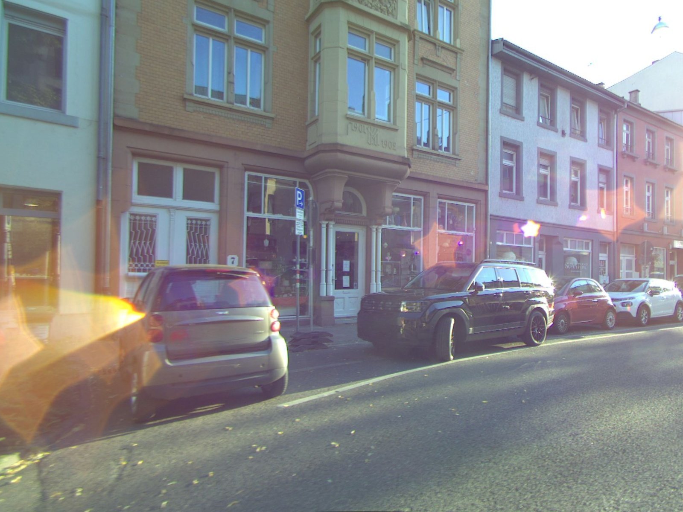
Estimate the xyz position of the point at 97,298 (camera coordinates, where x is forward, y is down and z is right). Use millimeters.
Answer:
(9161, 852, -5100)

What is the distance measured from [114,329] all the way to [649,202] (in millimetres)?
25814

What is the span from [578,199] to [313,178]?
1364 cm

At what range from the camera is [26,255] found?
29.8 feet

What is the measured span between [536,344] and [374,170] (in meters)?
5.89

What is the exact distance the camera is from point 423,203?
45.4 ft

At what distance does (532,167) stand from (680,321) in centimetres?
741

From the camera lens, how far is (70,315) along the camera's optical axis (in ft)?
29.1

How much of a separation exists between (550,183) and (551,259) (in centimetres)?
313

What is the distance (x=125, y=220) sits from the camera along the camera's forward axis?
32.0 ft

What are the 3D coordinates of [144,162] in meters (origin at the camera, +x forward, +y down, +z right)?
(9.93, -2.04, -4.48)

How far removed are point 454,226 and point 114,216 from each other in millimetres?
11406

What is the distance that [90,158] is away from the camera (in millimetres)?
9155

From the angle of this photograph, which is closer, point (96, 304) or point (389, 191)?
point (96, 304)

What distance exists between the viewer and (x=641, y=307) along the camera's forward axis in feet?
41.7

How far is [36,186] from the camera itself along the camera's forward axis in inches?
343

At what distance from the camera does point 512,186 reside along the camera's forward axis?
16456mm

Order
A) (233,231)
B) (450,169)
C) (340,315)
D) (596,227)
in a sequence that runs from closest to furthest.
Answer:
(233,231), (340,315), (450,169), (596,227)

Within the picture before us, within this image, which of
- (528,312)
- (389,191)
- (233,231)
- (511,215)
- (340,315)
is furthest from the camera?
(511,215)

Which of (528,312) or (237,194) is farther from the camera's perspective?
(237,194)

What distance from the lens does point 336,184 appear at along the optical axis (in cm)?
1110

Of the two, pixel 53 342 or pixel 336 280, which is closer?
pixel 53 342

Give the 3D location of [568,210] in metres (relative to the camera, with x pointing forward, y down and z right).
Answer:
(18.09, -1.93, 10.11)
